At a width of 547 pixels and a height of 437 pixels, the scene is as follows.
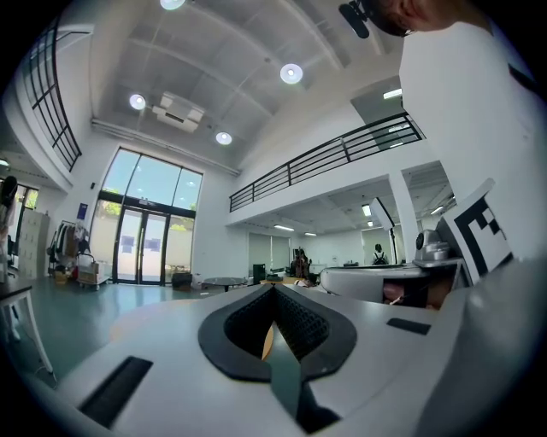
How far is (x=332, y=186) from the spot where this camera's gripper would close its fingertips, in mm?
2551

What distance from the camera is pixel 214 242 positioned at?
4550 mm

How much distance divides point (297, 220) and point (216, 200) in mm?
3282

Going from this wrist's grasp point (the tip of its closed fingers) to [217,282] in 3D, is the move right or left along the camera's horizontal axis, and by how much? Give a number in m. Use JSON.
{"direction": "left", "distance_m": 0.906}

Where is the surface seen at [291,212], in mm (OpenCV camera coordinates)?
(618, -354, 4092)

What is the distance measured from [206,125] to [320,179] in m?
4.502

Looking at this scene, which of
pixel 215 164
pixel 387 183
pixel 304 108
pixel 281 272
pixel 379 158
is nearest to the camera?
pixel 379 158

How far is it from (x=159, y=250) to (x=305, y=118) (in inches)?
238.00

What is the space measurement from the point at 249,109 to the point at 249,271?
248.63 inches

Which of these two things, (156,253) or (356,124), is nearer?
(356,124)

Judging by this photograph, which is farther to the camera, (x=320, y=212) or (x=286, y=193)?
(x=320, y=212)

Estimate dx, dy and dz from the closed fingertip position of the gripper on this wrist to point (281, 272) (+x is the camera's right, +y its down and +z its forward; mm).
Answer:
(535, 2664, 6690)

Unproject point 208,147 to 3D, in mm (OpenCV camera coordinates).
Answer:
(-2546, -3098, 4519)

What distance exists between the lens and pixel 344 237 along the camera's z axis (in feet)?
20.087

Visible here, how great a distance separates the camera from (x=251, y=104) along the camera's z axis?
3361mm

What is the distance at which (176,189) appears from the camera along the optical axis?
13.018 ft

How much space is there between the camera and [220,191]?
5.000 metres

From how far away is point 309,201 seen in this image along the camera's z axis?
328.6 cm

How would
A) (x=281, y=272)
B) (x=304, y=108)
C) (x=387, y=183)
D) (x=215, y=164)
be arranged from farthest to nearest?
1. (x=281, y=272)
2. (x=215, y=164)
3. (x=304, y=108)
4. (x=387, y=183)

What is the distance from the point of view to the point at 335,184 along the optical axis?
7.329ft

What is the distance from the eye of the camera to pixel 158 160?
352.7 centimetres

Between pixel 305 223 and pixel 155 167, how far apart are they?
6194 millimetres

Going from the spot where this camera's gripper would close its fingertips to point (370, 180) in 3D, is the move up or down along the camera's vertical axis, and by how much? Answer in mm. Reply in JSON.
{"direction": "up", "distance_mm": 784}

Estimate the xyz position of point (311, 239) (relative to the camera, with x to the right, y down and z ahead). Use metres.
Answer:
(2.301, 0.945, 7.261)

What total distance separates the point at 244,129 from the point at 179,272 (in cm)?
564.9

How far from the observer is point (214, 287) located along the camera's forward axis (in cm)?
397.0

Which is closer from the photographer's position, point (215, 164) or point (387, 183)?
point (387, 183)
